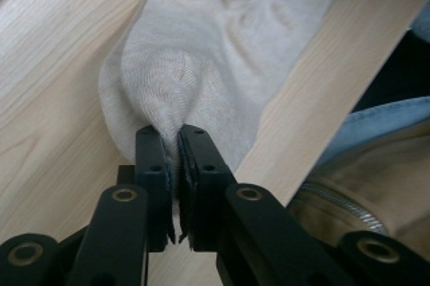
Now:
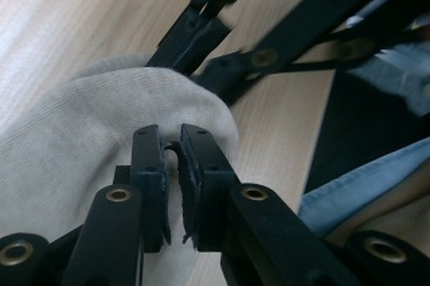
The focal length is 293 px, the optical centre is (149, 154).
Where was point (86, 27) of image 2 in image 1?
out of view
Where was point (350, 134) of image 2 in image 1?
[386, 80]
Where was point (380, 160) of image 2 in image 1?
[404, 104]
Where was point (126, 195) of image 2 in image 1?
on the gripper
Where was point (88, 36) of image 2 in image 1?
out of view
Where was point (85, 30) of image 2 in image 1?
out of view
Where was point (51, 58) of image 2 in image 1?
out of view
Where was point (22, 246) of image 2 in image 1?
on the gripper
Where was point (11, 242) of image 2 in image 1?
on the gripper
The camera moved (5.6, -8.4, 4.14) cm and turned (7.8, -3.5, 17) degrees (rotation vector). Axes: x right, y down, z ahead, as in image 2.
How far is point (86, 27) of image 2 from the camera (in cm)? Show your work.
Match in image 1: out of view, so can't triangulate
Estimated depth ≈ 14.5 cm
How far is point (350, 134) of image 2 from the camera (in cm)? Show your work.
Match in image 1: (386, 80)
Lens distortion: small
With the camera's turn undone = (386, 80) rotated by (-7.8, 3.5, -17) degrees = (379, 50)
Parallax in y = 50 - 134 = -84 px
Pixels from centre = 50 - 154 = -104 px
Depth = (focal length · move down - pixels from centre · move ahead) / parallax = (293 · (-8.4) - (-104) · 4.14) / (-84) = (-2461.2 - (-430.56)) / (-84) = -2030.64 / (-84) = 24.2 cm
